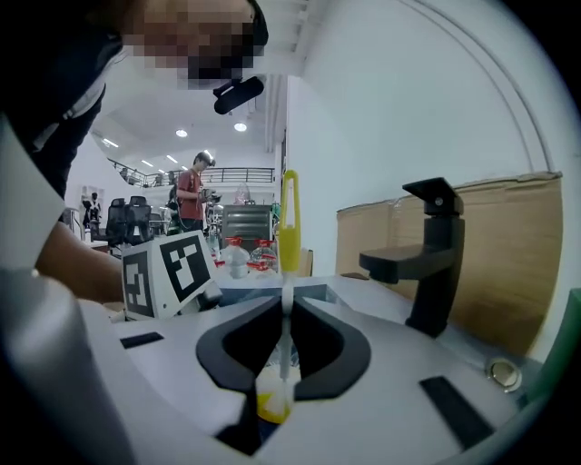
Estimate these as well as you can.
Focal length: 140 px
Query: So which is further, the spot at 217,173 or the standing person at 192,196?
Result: spot at 217,173
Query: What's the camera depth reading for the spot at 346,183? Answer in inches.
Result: 20.4
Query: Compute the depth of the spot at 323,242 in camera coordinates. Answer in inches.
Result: 29.7
